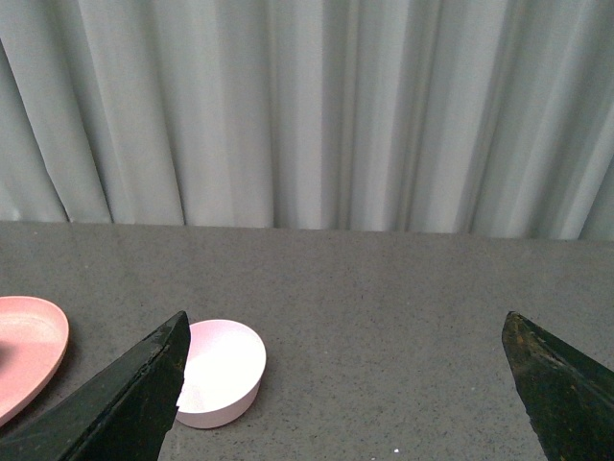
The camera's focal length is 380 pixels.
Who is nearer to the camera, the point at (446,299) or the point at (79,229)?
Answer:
point at (446,299)
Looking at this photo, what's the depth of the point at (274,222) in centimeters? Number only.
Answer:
77.4
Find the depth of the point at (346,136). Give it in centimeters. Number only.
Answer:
68.6
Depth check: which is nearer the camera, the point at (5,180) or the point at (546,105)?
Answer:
point at (546,105)
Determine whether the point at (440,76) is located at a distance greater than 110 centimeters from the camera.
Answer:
no
